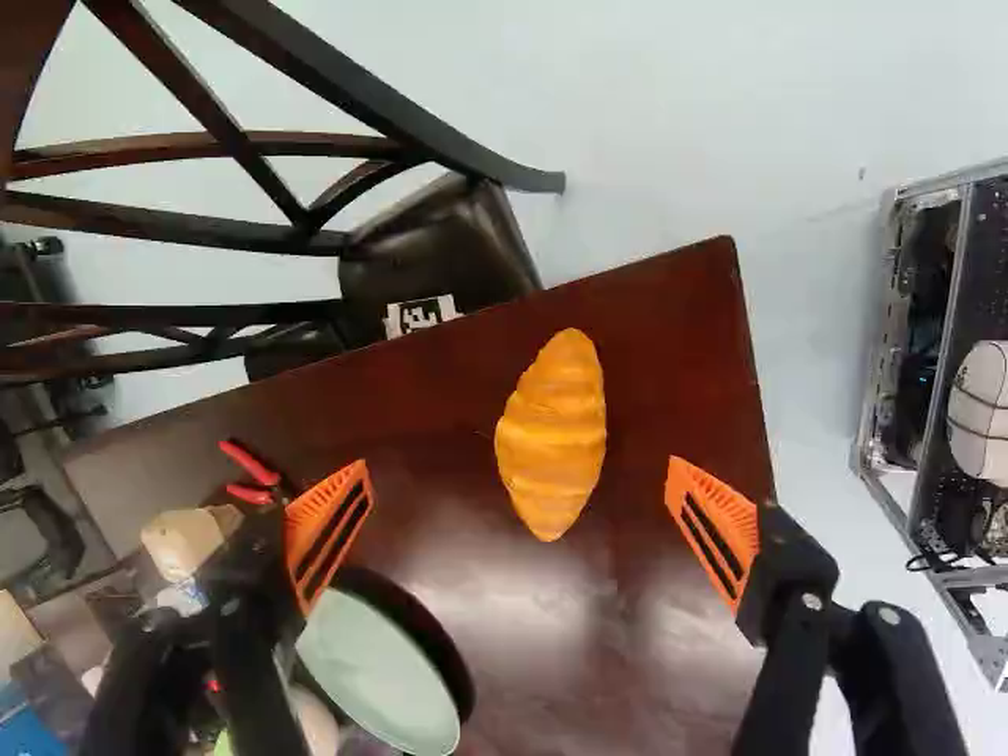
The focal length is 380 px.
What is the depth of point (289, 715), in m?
0.08
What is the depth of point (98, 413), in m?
2.41
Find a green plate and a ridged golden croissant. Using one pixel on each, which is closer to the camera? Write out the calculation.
Green plate: at (358, 654), depth ≈ 45.2 cm
Ridged golden croissant: at (552, 426), depth ≈ 20.5 cm
Depths: 20.5 < 45.2
Answer: ridged golden croissant
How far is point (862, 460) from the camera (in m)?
0.76
